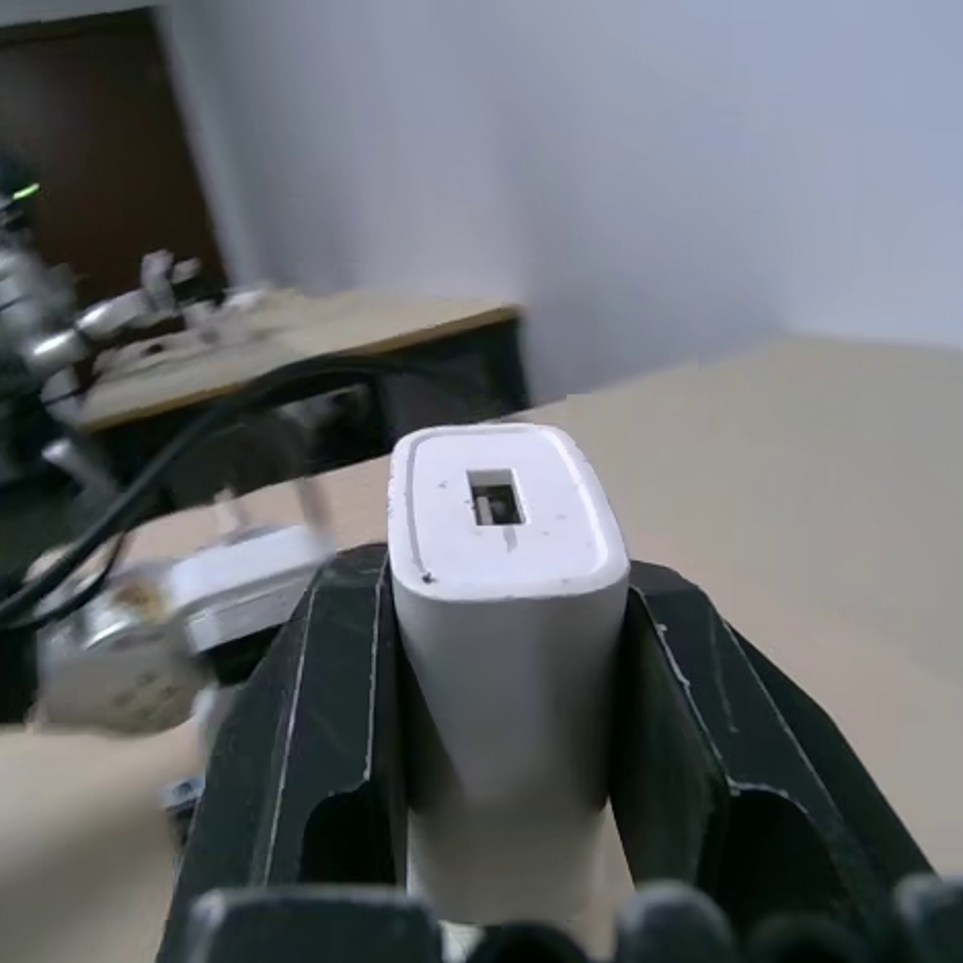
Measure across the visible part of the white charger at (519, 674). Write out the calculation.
Physical span: about 1.8 cm
Edges: (415, 674), (612, 674)
Span in pixels = 612 - 415 = 197 px
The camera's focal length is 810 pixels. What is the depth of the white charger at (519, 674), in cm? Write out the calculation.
Distance from the camera = focal length * physical span / span in pixels = 810 * 1.8 / 197 = 7.4 cm
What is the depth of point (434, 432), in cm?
9.6
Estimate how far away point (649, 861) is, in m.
0.069
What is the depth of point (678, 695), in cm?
6.5
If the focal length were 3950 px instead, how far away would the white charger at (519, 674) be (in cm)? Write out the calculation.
Distance from the camera = focal length * physical span / span in pixels = 3950 * 1.8 / 197 = 36.1 cm
